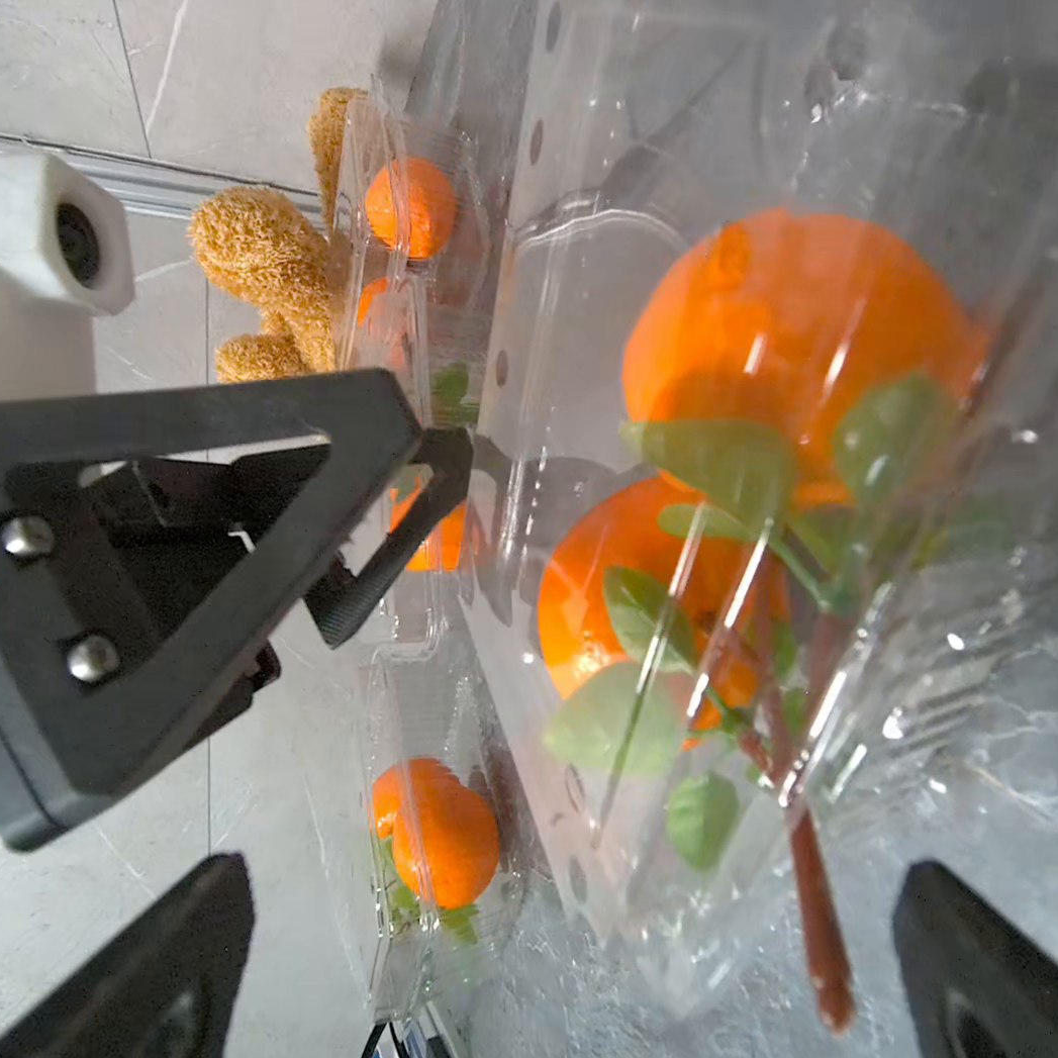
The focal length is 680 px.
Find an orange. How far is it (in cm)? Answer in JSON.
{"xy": [424, 204], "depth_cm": 42.2}
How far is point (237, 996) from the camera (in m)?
0.082
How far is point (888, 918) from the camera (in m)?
0.156
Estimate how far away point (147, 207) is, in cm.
70.9
